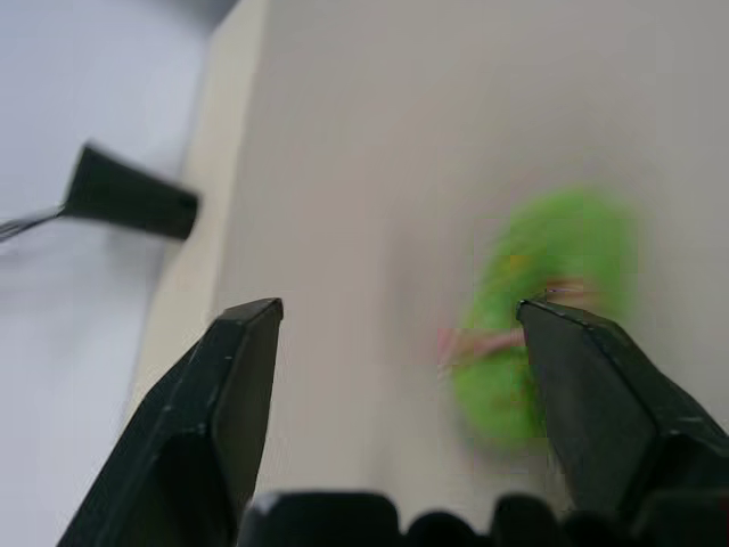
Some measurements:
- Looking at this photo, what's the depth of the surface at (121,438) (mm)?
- That's 60 millimeters.
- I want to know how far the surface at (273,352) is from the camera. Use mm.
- Around 92 millimeters.
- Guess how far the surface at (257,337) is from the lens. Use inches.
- It's 3.1 inches away.
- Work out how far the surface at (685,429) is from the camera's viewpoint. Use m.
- Maybe 0.059 meters.
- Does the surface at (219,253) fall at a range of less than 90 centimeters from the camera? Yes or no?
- Yes.
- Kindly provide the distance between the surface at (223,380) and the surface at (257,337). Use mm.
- I'd say 15 millimeters.
